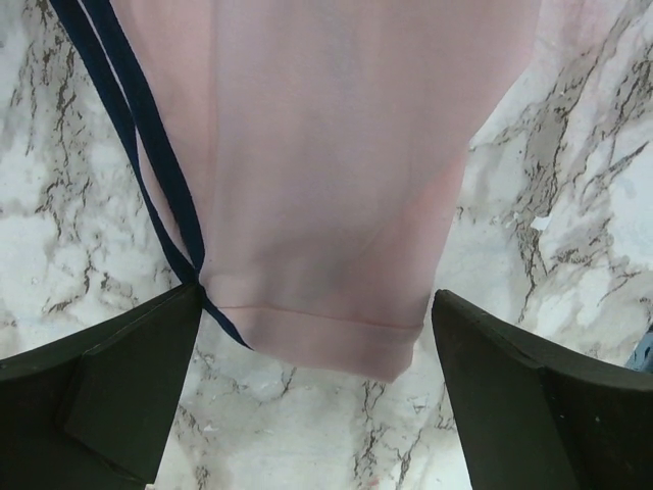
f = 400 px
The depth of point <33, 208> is 14.2cm.
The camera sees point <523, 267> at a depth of 16.4cm.
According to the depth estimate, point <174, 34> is 12.5cm from the camera.
